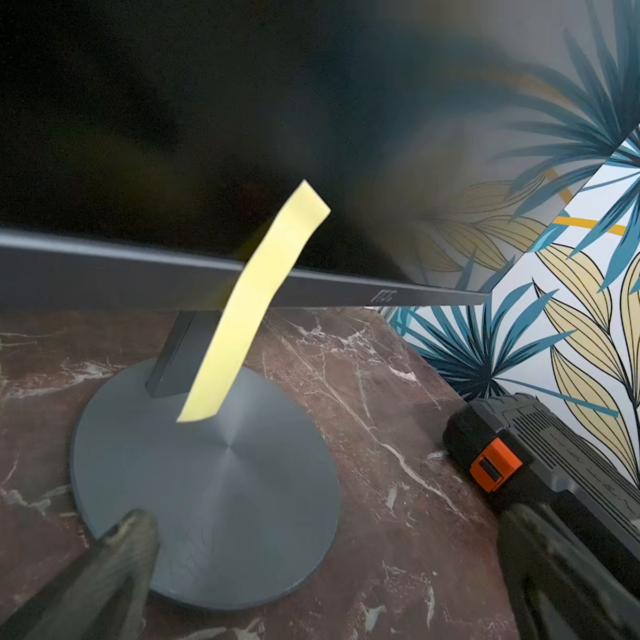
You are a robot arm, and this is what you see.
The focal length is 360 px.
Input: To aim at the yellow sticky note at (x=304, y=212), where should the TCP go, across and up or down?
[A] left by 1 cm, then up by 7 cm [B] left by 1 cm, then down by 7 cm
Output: A
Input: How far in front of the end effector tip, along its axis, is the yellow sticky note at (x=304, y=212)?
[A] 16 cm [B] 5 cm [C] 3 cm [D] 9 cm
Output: B
